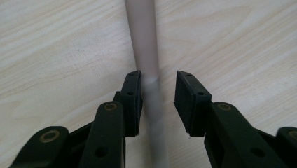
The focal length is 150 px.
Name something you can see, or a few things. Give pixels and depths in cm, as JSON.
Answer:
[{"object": "pale wooden handle", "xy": [147, 52], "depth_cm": 10.4}]

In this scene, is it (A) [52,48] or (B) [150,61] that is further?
(A) [52,48]

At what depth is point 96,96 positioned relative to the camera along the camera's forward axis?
0.421 feet

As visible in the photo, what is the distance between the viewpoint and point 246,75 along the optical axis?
0.407 ft

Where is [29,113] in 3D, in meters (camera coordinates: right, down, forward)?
(-0.103, 0.025, 0.130)

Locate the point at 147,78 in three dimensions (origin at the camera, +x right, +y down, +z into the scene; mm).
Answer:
(-1, -4, 105)

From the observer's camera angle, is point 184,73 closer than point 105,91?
Yes

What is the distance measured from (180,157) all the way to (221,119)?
75 millimetres

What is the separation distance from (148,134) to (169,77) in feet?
0.157

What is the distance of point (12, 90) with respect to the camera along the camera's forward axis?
0.430 feet

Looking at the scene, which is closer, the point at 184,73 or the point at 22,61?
the point at 184,73

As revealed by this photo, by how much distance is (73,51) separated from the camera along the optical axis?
5.13 inches

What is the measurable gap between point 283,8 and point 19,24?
0.225 metres

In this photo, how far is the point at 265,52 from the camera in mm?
124

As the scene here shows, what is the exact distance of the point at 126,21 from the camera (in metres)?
0.130

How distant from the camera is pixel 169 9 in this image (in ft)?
0.421

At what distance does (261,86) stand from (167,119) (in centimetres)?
8.2

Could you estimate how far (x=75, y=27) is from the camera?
0.131 m
